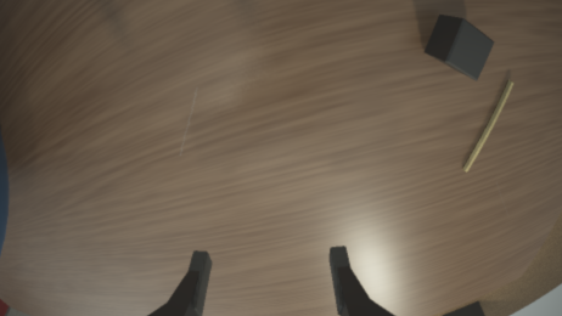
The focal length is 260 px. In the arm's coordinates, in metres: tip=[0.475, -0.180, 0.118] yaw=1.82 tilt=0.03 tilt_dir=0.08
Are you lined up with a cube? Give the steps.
Cube: at (459, 45)
Spot straight below the gripper: (271, 184)
Error right in the picture ~ 0.077 m
Error up in the picture ~ 0.077 m
Picture right, in the arm's axes = (cos(yaw), sin(yaw)) = (cos(1.82), sin(1.82)) = (-0.247, 0.969)
Picture up, in the arm's axes = (-sin(yaw), cos(yaw)) = (-0.969, -0.247)
Move = error right * picture right + error up * picture up = 0.077 * (-0.247, 0.969) + 0.077 * (-0.969, -0.247) = (-0.094, 0.056) m
Target = tip + move = (0.475, -0.180) + (-0.094, 0.056) = (0.381, -0.124) m
Distance to move = sqrt((-0.094)**2 + 0.056**2) = 0.109 m
Lined up (within 0.02 m)? 0.109 >= 0.02, so no
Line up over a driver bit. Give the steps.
Driver bit: at (489, 125)
Spot straight below the gripper: (271, 184)
Error right in the picture ~ 0.124 m
Error up in the picture ~ 0.034 m
Picture right, in the arm's axes = (cos(yaw), sin(yaw)) = (cos(1.82), sin(1.82)) = (-0.247, 0.969)
Picture up, in the arm's axes = (-sin(yaw), cos(yaw)) = (-0.969, -0.247)
Move = error right * picture right + error up * picture up = 0.124 * (-0.247, 0.969) + 0.034 * (-0.969, -0.247) = (-0.064, 0.112) m
Target = tip + move = (0.475, -0.180) + (-0.064, 0.112) = (0.411, -0.068) m
Distance to move = sqrt((-0.064)**2 + 0.112**2) = 0.129 m
Lined up to begin with (within 0.02 m)? 0.129 >= 0.02, so no
